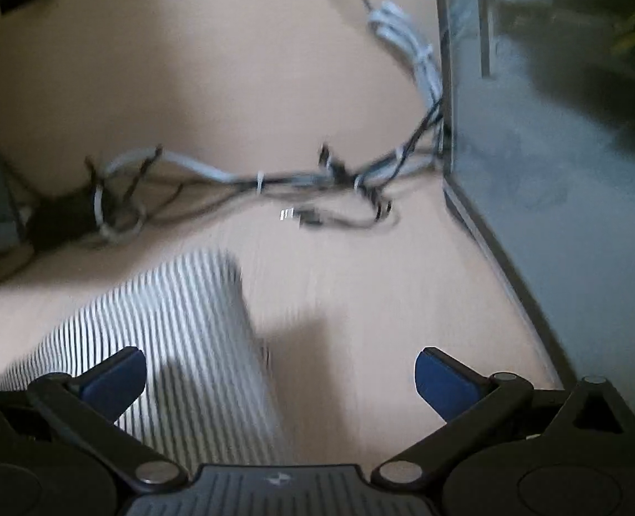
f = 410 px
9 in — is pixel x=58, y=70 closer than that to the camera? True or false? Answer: false
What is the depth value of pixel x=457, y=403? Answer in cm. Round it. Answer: About 10 cm from the camera.
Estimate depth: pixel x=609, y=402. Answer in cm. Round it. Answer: It's about 7 cm away.
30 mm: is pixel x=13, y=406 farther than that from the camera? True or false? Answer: true
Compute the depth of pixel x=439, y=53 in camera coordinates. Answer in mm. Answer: About 364 mm.
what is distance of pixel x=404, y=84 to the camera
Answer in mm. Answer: It's about 409 mm away.
